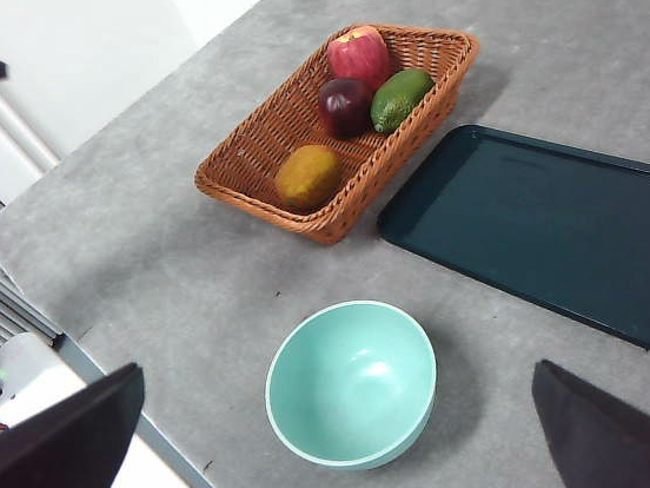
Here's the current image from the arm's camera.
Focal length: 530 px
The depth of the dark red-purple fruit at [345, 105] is 22 inches.
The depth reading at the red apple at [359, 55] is 23 inches.
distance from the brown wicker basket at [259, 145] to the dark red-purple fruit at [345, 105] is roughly 4 inches
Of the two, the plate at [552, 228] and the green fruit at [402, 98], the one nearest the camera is the plate.
